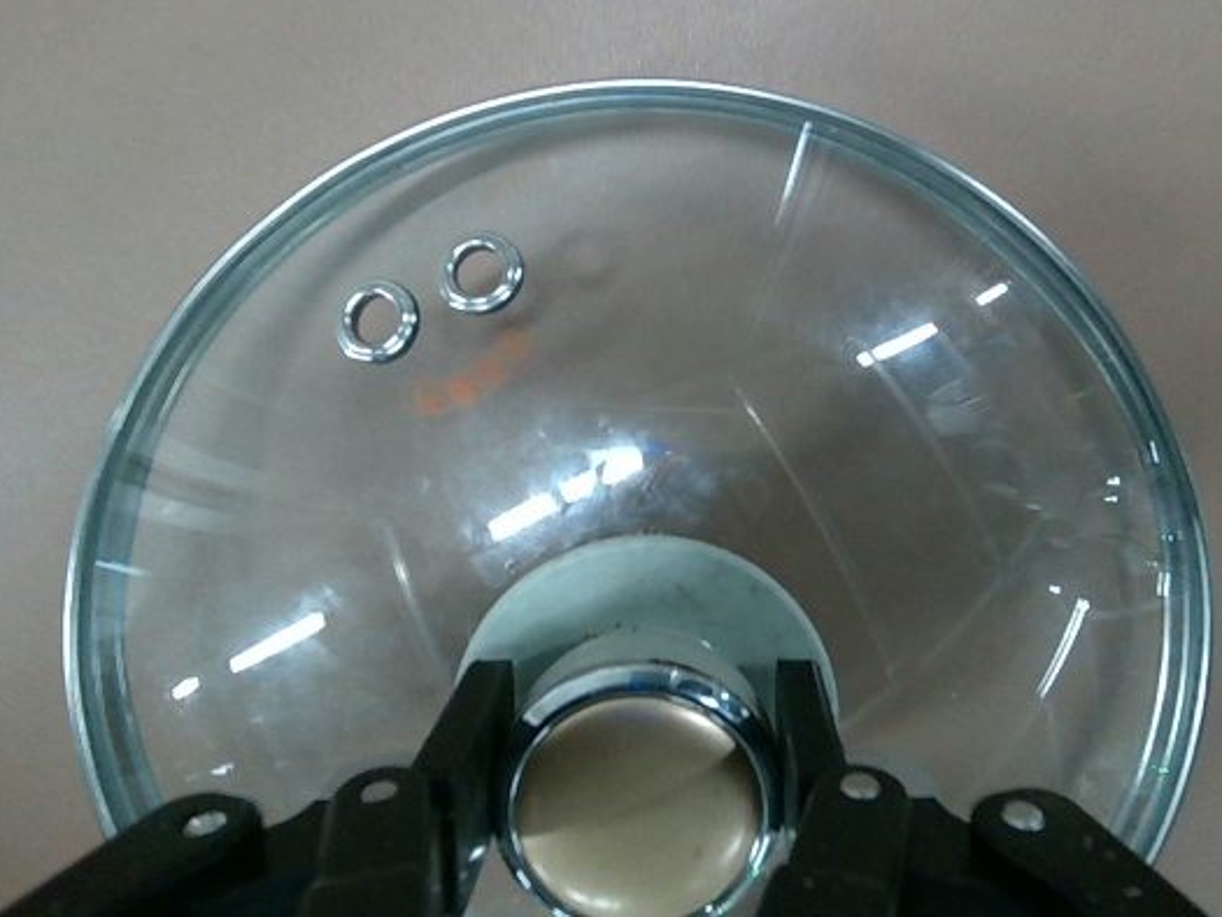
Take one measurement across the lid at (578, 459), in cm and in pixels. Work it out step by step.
True size ~ 26.3 cm
Edge pixels: (107, 447), (1187, 476)
Apparent size = sqrt((1187 - 107)**2 + (476 - 447)**2) = 1080 px
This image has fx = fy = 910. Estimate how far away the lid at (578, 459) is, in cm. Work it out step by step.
Distance = focal length * true size / apparent size = 910 * 26.3 / 1080 = 22.2 cm
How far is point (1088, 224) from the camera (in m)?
0.21
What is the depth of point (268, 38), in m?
0.20
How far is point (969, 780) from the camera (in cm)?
23.9
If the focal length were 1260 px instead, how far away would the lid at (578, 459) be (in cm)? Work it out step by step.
Distance = focal length * true size / apparent size = 1260 * 26.3 / 1080 = 30.7 cm
